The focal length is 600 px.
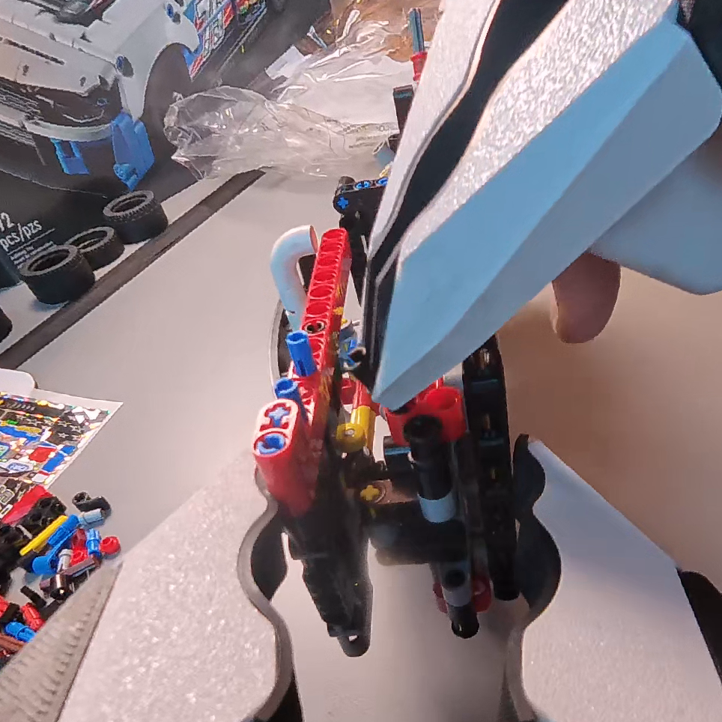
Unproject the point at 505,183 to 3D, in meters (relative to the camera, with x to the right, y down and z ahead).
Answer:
(0.020, -0.023, 0.089)

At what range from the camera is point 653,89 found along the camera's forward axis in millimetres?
78

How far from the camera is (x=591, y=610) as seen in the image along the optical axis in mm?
77

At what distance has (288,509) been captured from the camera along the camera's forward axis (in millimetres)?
110

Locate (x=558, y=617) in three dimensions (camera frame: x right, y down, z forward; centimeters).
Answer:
(2.7, 3.6, 7.6)

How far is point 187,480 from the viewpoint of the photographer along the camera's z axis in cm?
27.4

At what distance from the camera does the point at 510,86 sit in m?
0.094

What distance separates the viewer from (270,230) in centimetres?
47.2

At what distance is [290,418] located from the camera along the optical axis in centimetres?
10.9

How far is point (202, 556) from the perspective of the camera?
0.303ft

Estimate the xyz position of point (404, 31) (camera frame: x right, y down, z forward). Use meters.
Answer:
(0.038, -0.254, 0.565)

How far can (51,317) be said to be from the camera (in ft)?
1.466
